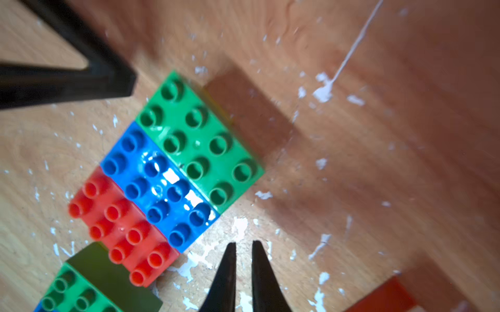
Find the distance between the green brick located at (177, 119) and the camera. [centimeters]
Its depth is about 8.7cm.
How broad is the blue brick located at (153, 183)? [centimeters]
I'd put it at 3.2cm.
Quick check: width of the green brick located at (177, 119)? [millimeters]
Probably around 32mm.
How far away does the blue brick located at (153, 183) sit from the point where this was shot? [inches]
It's roughly 3.8in from the lens.
